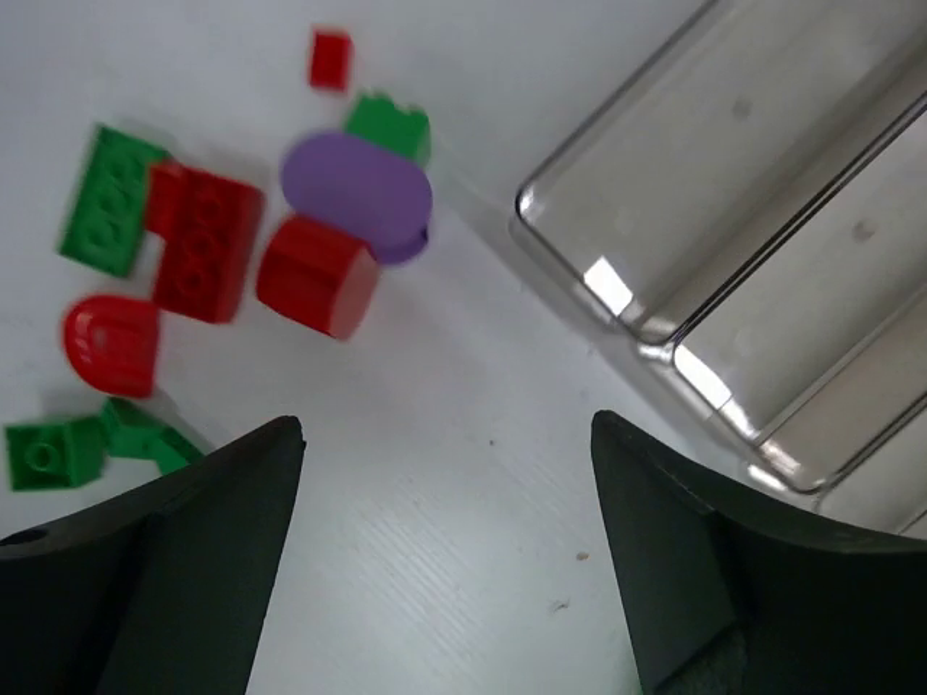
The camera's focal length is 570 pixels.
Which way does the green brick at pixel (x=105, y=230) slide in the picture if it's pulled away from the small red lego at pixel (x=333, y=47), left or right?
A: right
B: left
B
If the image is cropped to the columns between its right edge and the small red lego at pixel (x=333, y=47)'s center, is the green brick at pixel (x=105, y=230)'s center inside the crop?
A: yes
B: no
B
